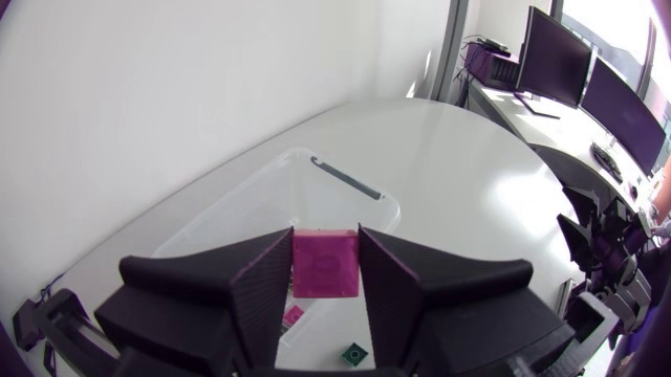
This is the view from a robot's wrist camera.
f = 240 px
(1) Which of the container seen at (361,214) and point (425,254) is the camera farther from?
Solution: The container seen at (361,214) is further.
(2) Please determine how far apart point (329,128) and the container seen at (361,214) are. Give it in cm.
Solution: It comes to 41.2 centimetres.
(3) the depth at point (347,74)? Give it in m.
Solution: About 0.769 metres from the camera.
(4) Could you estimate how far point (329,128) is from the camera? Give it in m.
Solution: Somewhere near 0.702 metres.
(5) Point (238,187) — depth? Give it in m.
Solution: About 0.312 metres.
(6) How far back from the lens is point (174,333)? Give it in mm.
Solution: Its depth is about 30 millimetres.
